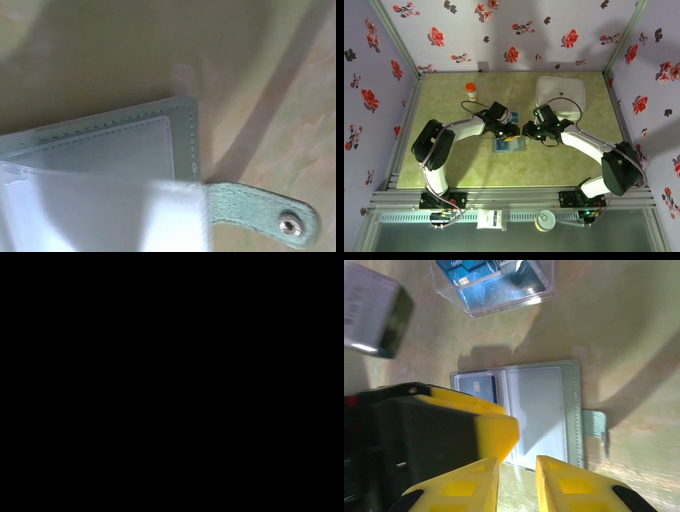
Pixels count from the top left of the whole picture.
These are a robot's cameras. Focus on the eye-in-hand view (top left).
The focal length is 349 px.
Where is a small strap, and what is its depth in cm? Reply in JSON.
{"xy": [262, 212], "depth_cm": 14.8}
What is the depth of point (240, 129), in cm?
15.8
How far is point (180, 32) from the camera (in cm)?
12.2
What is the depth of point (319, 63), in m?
0.182
